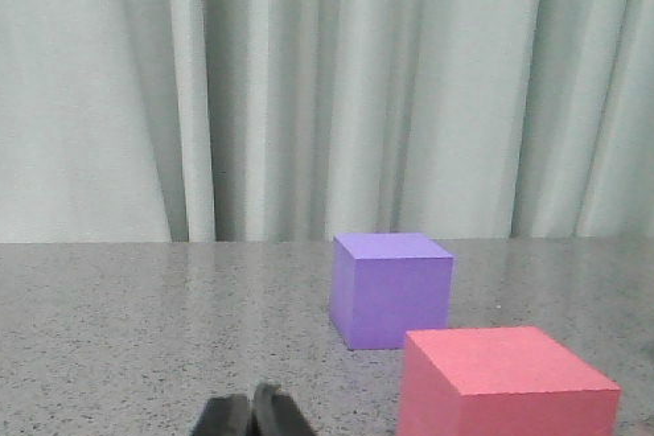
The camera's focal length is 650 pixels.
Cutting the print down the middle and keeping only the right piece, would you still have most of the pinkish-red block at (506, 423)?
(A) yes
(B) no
(A) yes

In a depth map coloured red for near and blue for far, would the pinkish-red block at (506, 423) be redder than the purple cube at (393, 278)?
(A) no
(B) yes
(B) yes

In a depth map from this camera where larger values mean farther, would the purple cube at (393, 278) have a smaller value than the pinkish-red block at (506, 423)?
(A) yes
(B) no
(B) no

